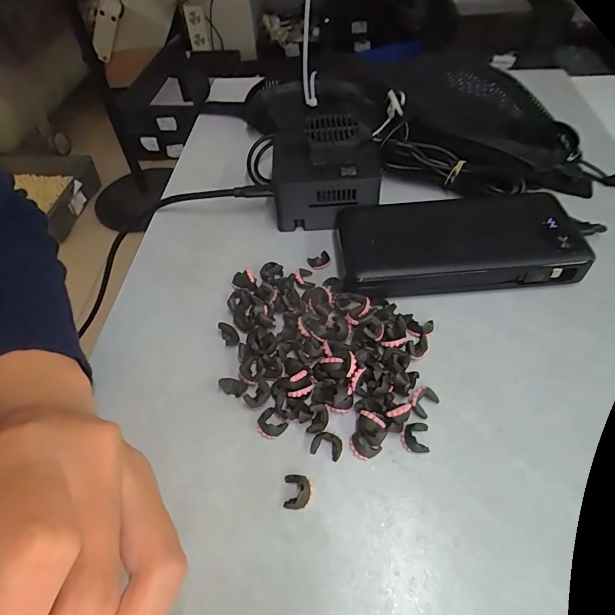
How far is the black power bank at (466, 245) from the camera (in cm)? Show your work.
Edges: (338, 256), (584, 237)
True size: about 17.1 cm
Size in the image = sqrt((584 - 338)^2 + (256 - 237)^2) = 247 px
Focal length: about 420 px
Depth = focal length * true size / size in the image = 420 * 17.1 / 247 = 29.1 cm
